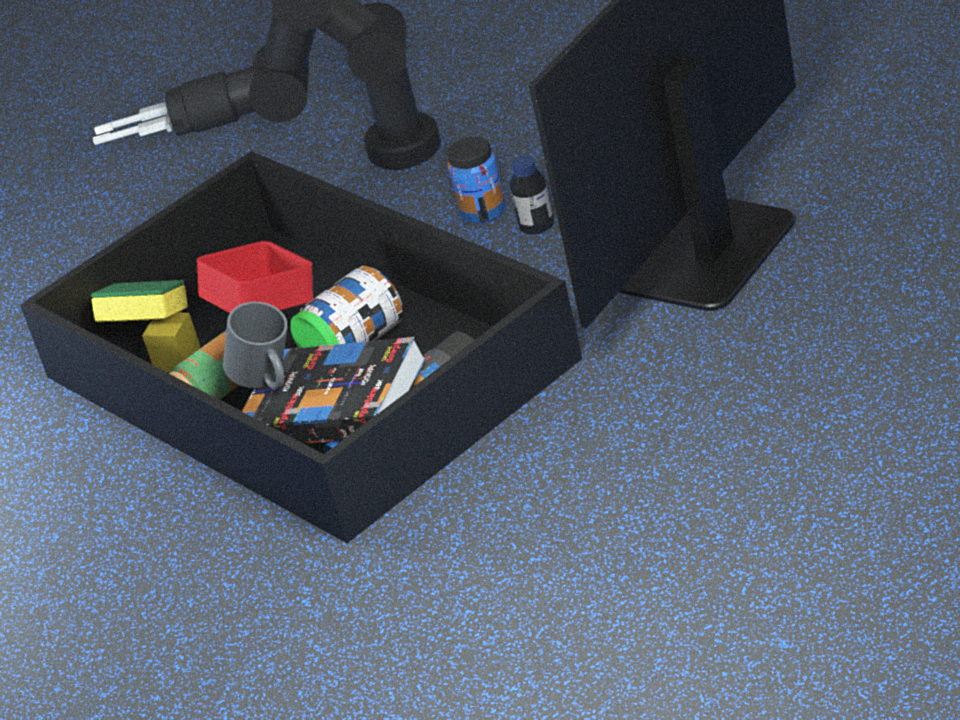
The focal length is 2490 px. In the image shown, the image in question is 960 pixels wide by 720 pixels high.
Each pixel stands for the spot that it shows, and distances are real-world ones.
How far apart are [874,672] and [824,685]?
0.173ft

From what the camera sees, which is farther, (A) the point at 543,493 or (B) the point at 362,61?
(B) the point at 362,61

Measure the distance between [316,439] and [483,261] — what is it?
0.319 meters

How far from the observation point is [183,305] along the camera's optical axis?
3208 mm

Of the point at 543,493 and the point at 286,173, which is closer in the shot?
the point at 543,493

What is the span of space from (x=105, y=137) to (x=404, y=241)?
1.792 feet

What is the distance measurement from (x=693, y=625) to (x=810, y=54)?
115.7 cm

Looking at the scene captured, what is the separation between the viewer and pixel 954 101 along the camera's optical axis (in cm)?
334.8

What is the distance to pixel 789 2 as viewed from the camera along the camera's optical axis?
3.647 metres

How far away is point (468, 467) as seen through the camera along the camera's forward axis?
2.931 m

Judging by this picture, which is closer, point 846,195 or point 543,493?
point 543,493

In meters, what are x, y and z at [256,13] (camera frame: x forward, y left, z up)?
(3.955, 0.356, 0.551)

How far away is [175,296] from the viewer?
318.8 centimetres

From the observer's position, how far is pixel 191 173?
359.9 centimetres

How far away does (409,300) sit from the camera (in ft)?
10.582

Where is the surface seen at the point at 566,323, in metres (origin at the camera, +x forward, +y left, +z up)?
(3.012, -0.105, 0.044)

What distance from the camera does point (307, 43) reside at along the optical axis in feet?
11.210
